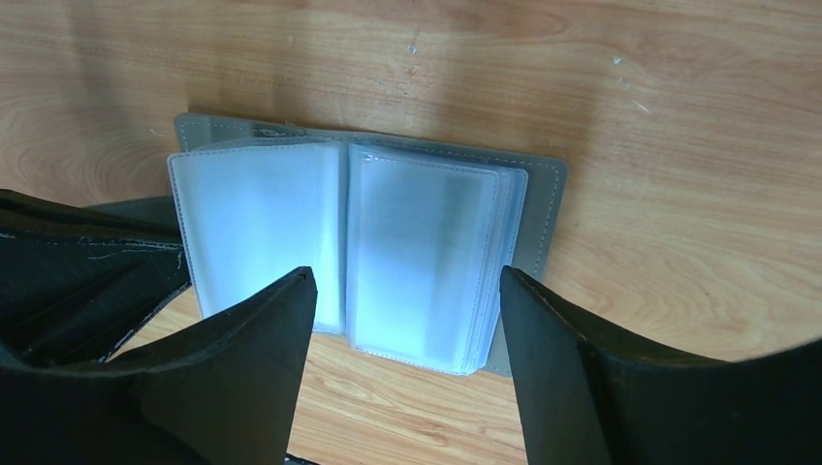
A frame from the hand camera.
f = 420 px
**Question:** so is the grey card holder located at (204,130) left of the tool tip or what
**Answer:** yep

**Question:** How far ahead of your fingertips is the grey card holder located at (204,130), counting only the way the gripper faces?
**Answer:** 6.7 centimetres

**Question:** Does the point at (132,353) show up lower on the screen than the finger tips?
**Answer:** yep

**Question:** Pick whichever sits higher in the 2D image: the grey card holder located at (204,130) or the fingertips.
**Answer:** the grey card holder located at (204,130)

